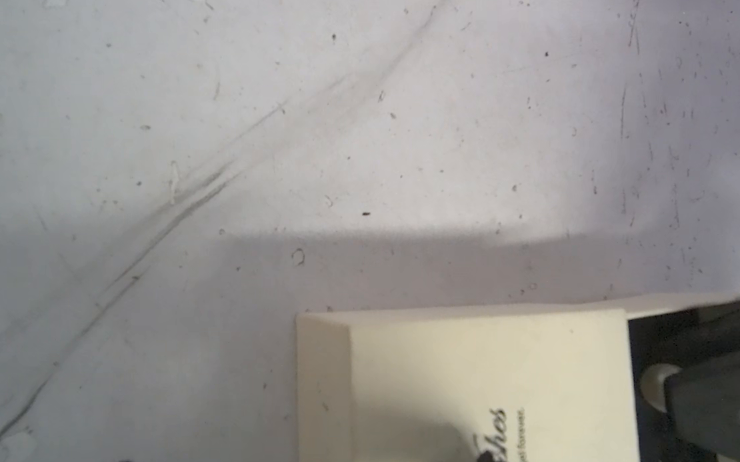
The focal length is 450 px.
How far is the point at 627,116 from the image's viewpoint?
0.19 meters

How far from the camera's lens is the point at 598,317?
0.12 metres

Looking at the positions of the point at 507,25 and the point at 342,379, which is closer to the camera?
the point at 342,379

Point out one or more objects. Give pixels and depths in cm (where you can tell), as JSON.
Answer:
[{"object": "pearly earring", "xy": [659, 378]}, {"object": "box", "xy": [421, 394], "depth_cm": 9.5}]

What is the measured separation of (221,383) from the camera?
4.34 inches

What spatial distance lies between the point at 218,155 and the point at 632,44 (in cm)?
17.1

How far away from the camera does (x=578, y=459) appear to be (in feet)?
0.37

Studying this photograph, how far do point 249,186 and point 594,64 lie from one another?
0.14 meters

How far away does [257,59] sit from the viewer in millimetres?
121

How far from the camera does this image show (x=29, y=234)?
0.308 feet

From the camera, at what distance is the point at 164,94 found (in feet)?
0.36

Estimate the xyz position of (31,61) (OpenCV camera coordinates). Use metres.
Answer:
(-0.080, -0.037, 0.097)

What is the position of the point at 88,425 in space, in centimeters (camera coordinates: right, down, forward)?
(-6.5, 4.2, 9.6)

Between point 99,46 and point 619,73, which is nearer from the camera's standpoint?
point 99,46

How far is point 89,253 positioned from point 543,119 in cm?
14.9

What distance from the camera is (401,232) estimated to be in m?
0.14

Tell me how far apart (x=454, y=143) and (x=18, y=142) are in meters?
0.12

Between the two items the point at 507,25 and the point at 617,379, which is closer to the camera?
the point at 617,379
